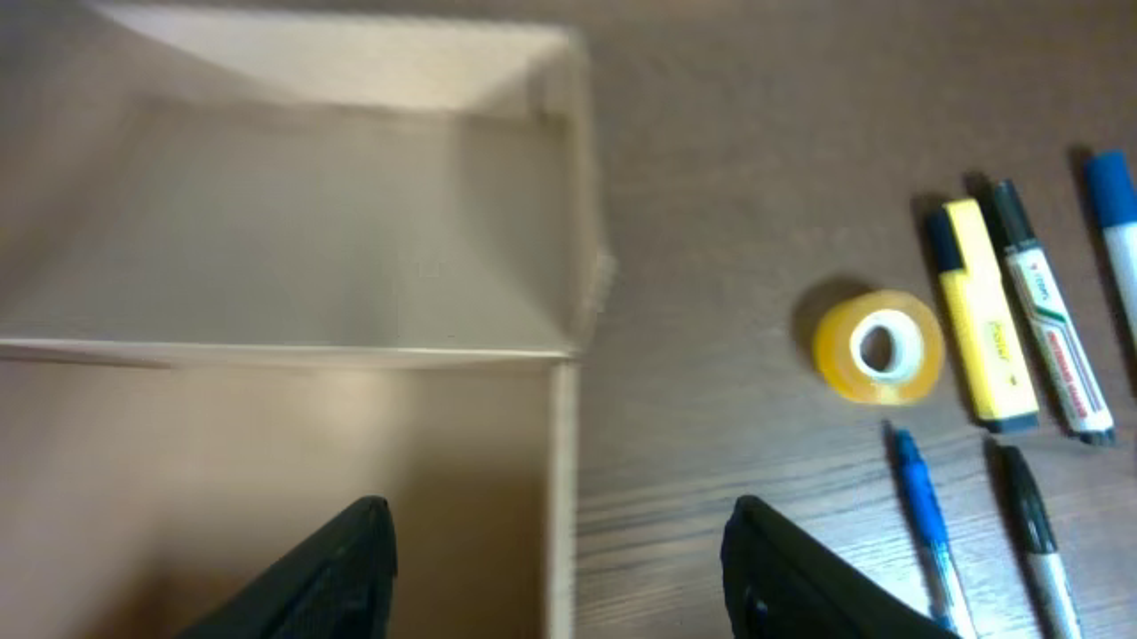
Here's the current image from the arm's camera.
The real width of the yellow tape roll seen at <890, 311> is roughly 5.9 cm.
As the crow flies, the yellow tape roll seen at <890, 311> to the black pen seen at <1024, 497> is 11.3 cm.
The span of the yellow highlighter seen at <1004, 400> along its longest direction is 11.6 cm.
